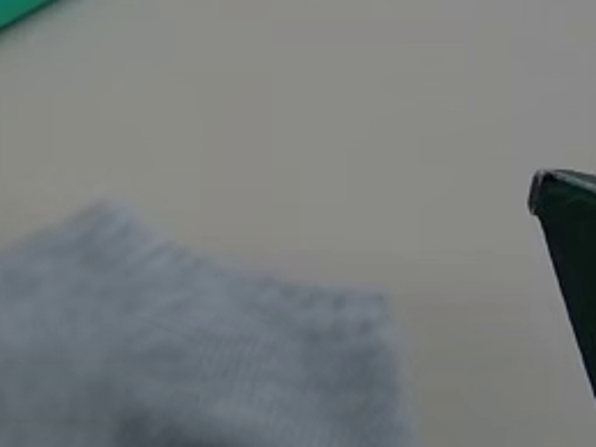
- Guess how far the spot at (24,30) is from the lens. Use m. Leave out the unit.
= 0.251
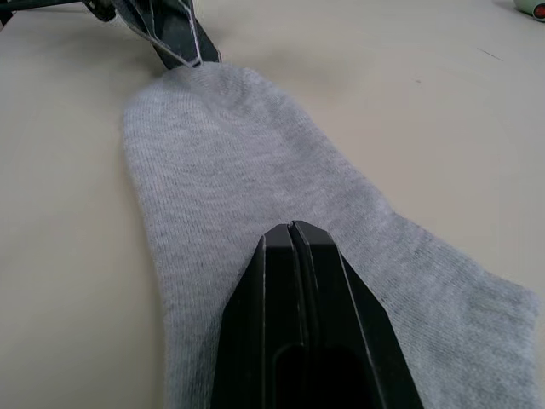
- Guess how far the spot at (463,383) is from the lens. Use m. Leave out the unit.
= 0.073
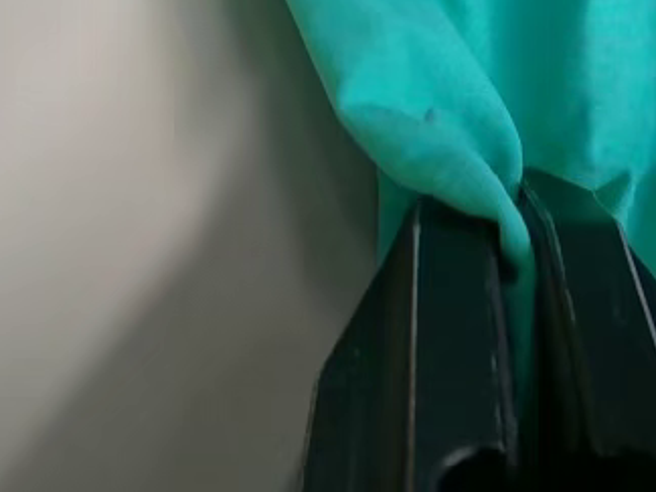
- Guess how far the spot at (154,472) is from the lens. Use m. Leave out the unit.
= 0.085
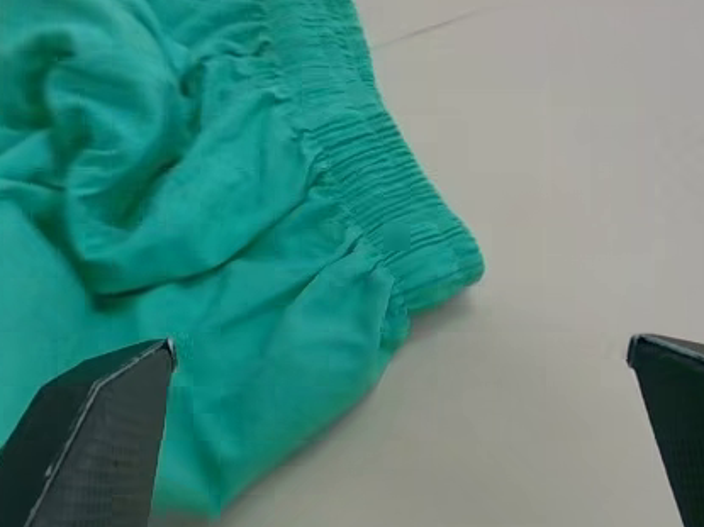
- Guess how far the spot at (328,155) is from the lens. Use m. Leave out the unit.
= 0.219
